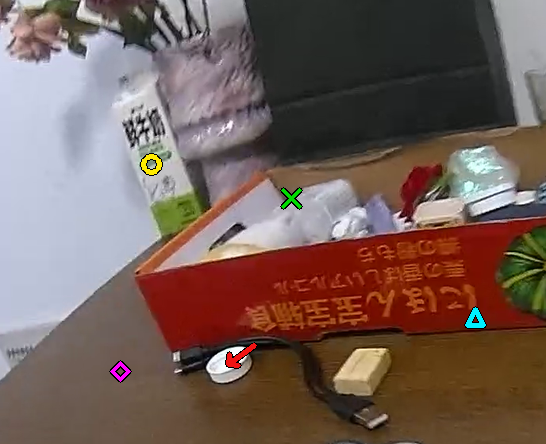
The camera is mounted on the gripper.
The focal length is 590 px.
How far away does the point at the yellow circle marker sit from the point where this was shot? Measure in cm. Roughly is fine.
78cm

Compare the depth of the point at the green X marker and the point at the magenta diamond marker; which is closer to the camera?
the point at the magenta diamond marker

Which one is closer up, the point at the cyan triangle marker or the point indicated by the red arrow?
the point at the cyan triangle marker

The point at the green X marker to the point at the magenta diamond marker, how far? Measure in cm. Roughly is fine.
23cm

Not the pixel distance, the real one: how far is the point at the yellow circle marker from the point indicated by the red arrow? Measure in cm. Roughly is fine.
46cm

